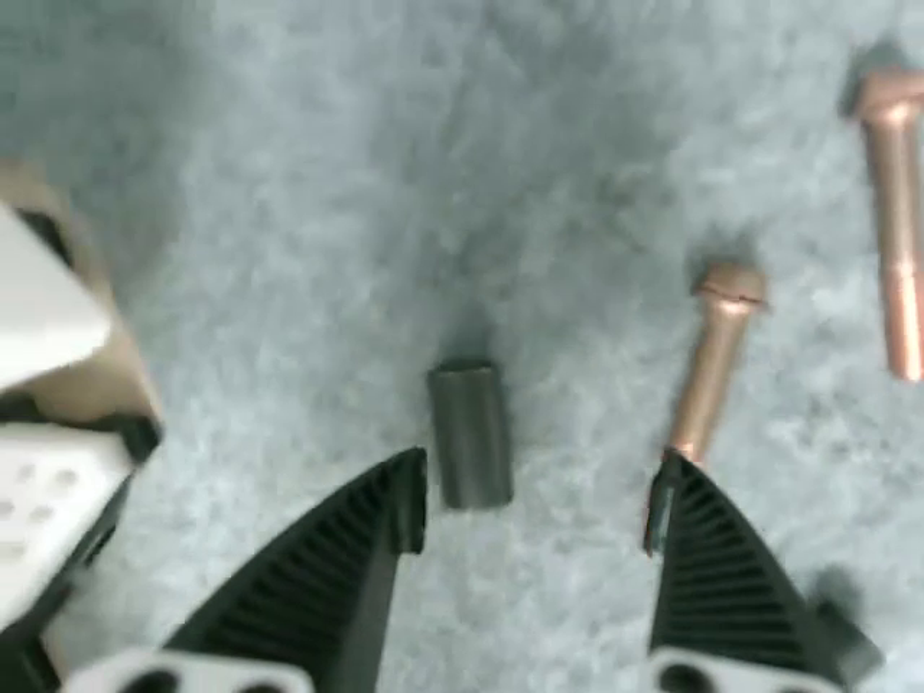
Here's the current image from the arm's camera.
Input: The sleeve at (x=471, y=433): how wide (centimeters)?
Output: 1.8 cm
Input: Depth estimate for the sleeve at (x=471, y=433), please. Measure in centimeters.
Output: 14.7 cm
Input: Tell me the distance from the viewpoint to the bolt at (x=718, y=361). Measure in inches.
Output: 6.0 in
